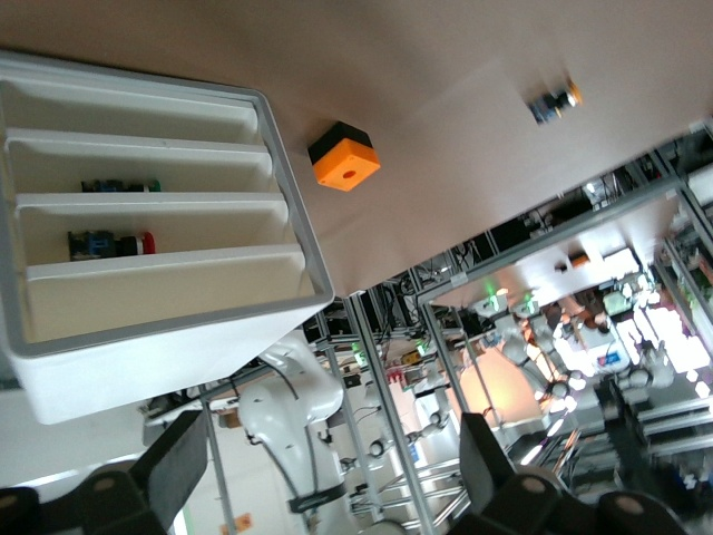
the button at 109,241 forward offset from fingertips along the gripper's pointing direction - 27.7cm
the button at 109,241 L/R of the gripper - left
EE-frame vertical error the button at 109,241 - up: 7.0cm
